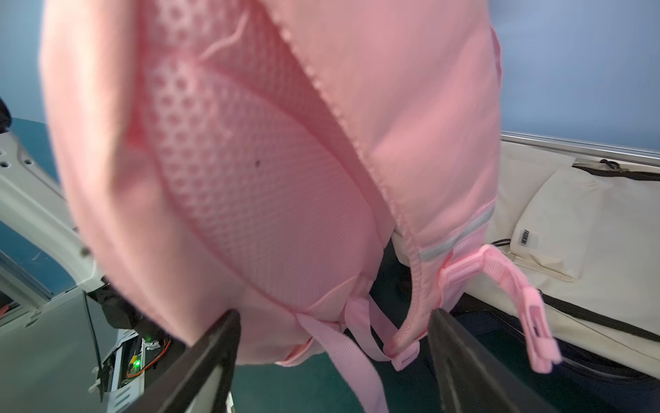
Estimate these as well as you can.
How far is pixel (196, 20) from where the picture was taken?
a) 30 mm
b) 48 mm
b) 48 mm
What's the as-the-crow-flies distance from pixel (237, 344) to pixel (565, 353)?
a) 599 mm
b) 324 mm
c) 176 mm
b) 324 mm
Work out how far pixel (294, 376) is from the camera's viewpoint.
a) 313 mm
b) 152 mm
a) 313 mm
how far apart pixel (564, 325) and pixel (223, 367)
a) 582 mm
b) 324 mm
b) 324 mm
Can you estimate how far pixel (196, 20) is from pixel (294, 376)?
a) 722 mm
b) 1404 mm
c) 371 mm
c) 371 mm
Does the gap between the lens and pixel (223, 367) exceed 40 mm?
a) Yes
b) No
a) Yes
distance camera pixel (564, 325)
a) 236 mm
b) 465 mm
a) 236 mm
